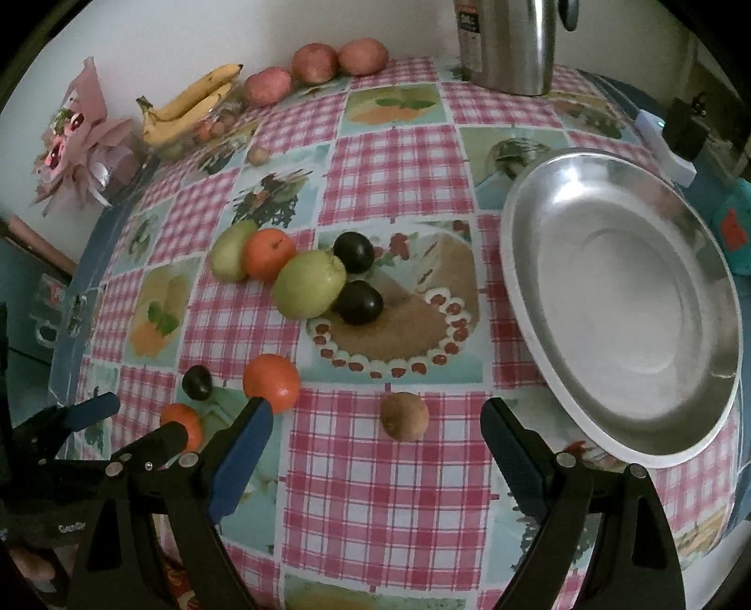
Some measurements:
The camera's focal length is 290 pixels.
**Question:** If someone at the camera is told to take the rightmost of the two, which do they pick, the orange @ x=272, y=377 or the brown fruit @ x=405, y=415?
**Answer:** the brown fruit

**Question:** If the image is rotated 180 degrees, which side of the orange @ x=272, y=377 does the brown fruit @ x=405, y=415 end up on: left or right?
**Answer:** left

